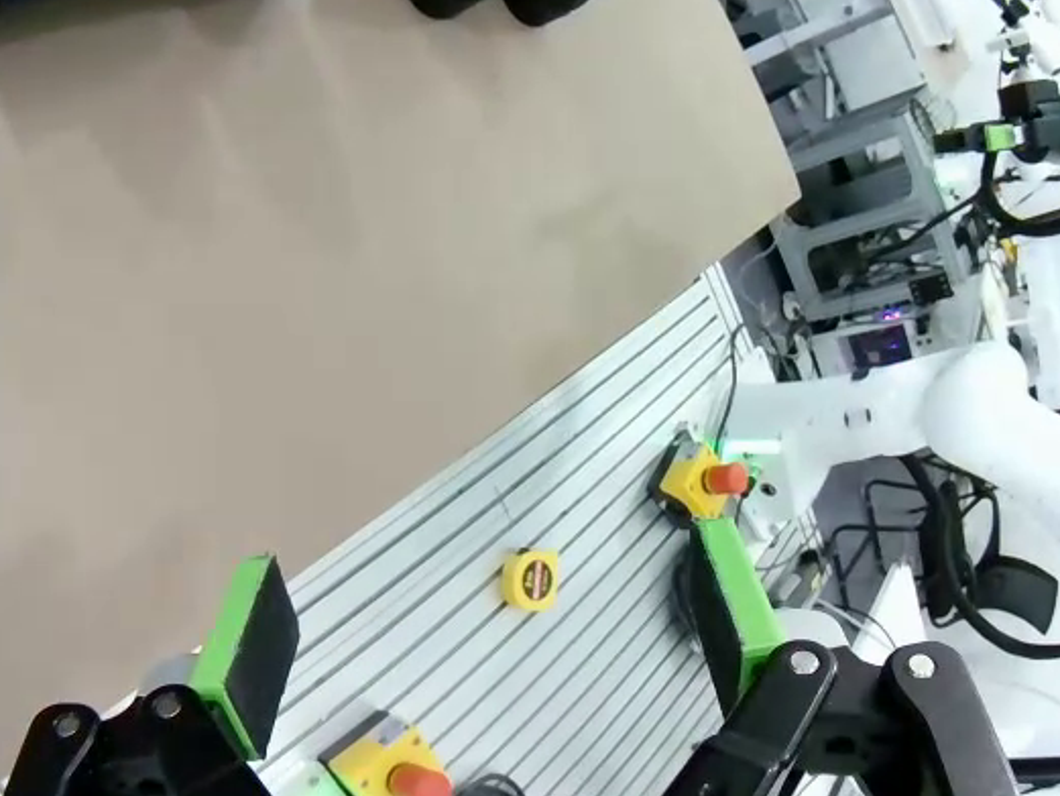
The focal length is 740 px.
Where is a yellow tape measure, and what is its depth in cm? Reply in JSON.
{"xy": [532, 577], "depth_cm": 69.8}
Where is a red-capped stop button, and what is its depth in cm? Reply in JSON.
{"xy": [707, 479], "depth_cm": 81.6}
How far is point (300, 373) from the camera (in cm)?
45.2
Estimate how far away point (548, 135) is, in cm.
63.9
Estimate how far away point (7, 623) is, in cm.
31.3
